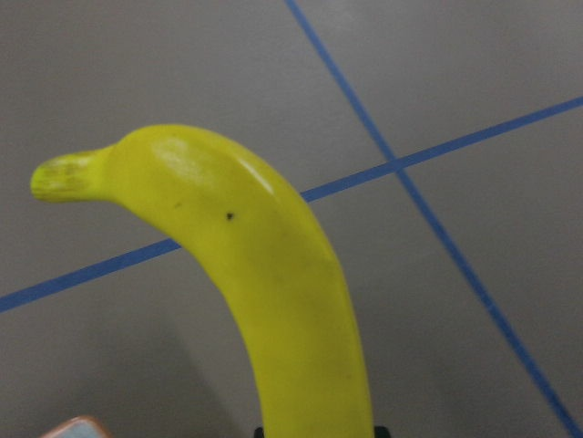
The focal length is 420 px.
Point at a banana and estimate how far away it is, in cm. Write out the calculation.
Position in the image: (191, 182)
Endpoints: (117, 143), (371, 407)
Size in the image = √((371 - 117)² + (407 - 143)²) = 366 px
True size ≈ 11.5 cm
Depth = focal length · true size / size in the image = 420 · 11.5 / 366 = 13.2 cm
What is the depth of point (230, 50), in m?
0.384
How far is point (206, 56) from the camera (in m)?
0.380
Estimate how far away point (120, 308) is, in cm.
28.8
